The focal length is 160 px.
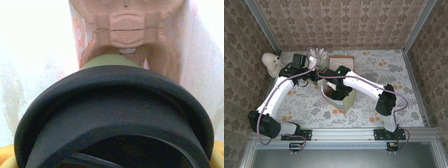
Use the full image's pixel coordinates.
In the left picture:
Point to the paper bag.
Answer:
[32, 48]

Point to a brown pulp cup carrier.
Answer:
(127,24)

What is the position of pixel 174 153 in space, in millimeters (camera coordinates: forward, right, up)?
(73, 29, -33)

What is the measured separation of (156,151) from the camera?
0.077 meters

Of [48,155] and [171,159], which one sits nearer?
[48,155]

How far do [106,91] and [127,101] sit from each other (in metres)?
0.011

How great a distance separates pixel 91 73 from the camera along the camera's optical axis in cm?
6.6

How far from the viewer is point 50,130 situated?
0.064 metres

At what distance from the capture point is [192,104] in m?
0.067

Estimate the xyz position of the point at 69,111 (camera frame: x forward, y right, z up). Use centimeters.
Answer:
(6.7, -1.8, -1.2)

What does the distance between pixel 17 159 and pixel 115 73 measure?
0.059 meters

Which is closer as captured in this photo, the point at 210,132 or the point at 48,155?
the point at 48,155

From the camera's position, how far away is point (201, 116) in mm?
69

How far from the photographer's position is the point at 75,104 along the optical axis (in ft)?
0.226

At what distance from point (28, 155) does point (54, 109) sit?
0.075 ft

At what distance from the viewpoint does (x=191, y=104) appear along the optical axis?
6.7cm

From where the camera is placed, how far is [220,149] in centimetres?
7.1
